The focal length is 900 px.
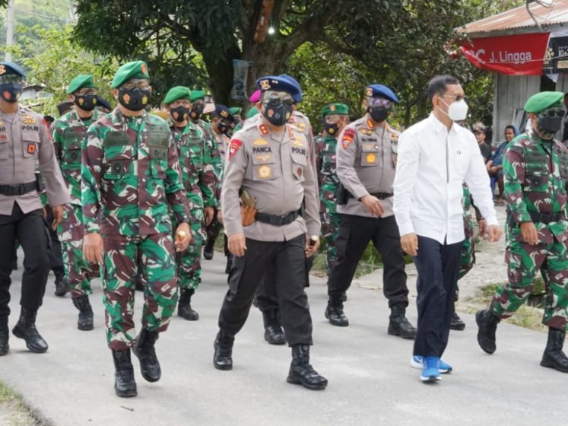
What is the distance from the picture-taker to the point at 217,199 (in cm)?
934

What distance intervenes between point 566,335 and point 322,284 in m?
3.22

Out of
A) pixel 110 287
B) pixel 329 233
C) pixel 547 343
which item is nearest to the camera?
pixel 110 287

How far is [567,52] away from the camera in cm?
1578

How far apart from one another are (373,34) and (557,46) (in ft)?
11.1

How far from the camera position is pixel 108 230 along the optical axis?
5629 mm

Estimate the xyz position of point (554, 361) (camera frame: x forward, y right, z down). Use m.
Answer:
(6.56, 1.96, 1.08)

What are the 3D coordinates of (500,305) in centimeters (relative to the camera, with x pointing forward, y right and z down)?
(686, 164, 70)

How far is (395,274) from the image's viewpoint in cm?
764

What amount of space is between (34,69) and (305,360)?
24.3 meters

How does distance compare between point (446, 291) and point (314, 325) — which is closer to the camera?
point (446, 291)

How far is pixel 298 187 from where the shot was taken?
611cm

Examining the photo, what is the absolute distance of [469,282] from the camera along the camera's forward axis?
35.2 feet

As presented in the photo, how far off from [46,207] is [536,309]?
544 centimetres

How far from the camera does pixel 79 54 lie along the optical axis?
91.7ft

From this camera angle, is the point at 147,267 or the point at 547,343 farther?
the point at 547,343

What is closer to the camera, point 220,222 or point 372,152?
point 372,152

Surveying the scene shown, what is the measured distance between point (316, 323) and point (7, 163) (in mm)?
3059

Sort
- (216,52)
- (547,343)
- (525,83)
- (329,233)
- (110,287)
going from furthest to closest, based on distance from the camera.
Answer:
(525,83) → (216,52) → (329,233) → (547,343) → (110,287)

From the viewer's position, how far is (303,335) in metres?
5.89

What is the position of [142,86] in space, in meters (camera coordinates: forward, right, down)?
(5.69, -0.89, -0.80)

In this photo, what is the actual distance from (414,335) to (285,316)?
6.24 feet

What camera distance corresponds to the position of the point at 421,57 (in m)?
15.6
